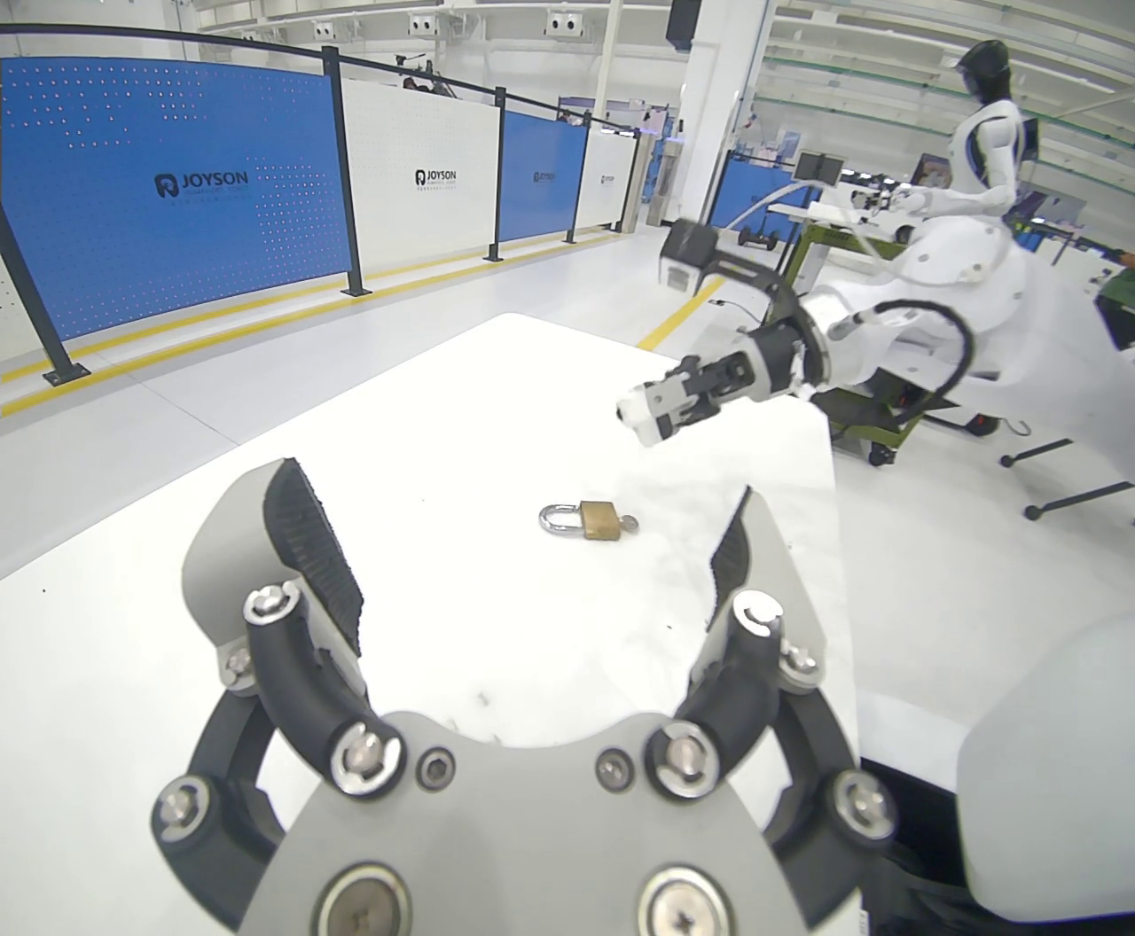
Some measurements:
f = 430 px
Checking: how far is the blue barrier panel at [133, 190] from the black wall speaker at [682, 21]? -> About 214.2 inches.
